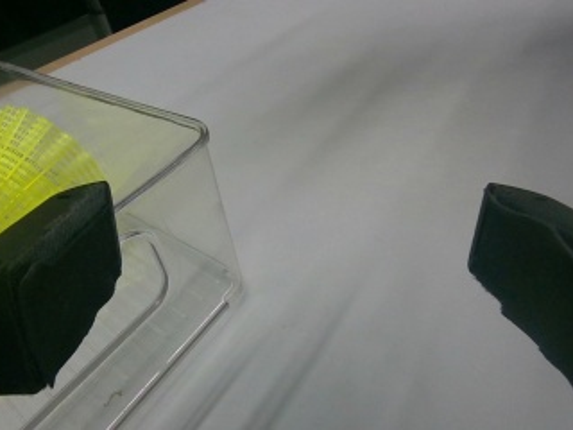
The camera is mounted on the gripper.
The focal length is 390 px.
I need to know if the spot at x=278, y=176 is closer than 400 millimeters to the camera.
yes

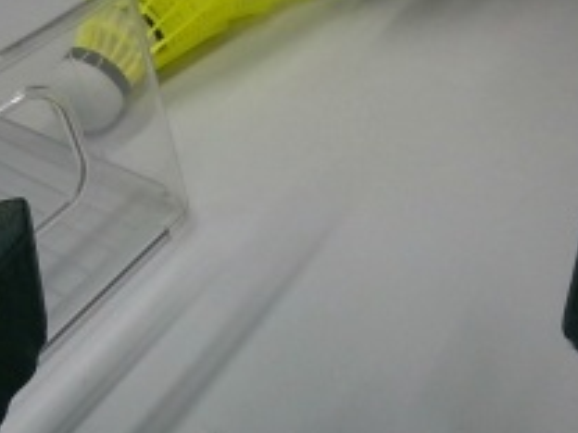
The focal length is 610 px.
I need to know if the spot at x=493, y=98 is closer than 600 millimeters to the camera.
yes

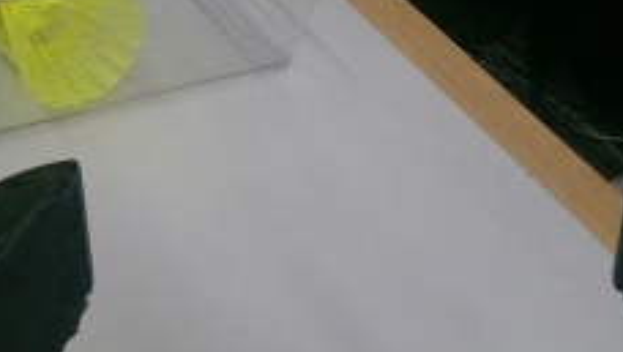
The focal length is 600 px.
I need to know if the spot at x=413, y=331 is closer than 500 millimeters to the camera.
yes

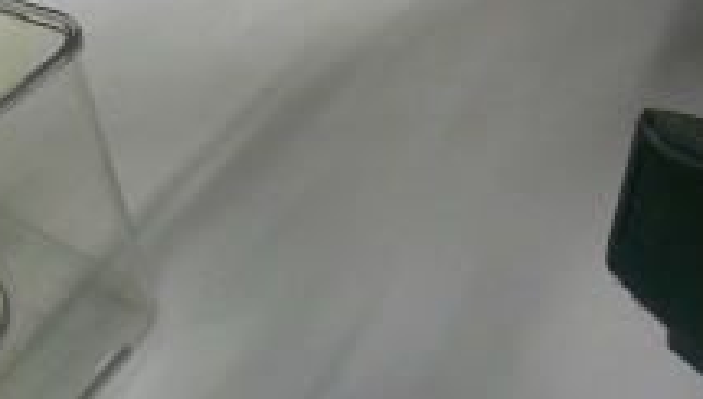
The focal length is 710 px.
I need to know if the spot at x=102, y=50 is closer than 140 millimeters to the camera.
no

